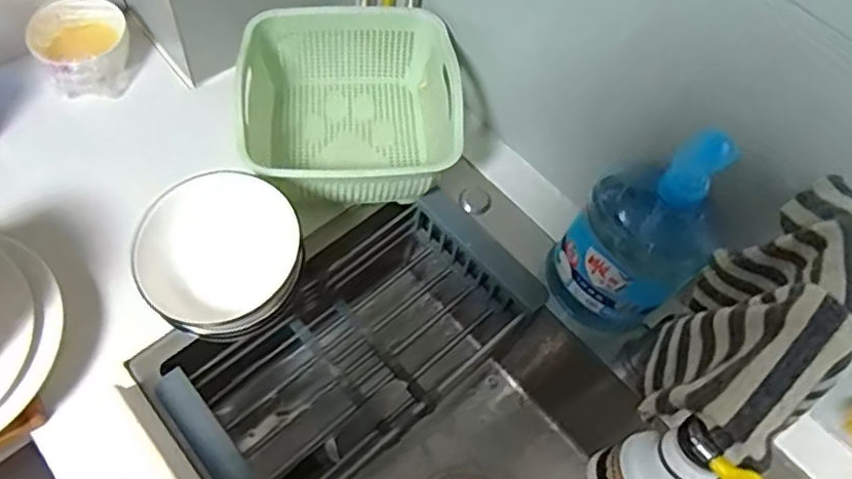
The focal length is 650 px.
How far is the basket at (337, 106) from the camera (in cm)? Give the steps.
Edge pixels: (238, 106), (464, 106)
True size ~ 26.1 cm
Apparent size = 464 - 238 = 226 px
Depth = focal length * true size / apparent size = 650 * 26.1 / 226 = 75.1 cm
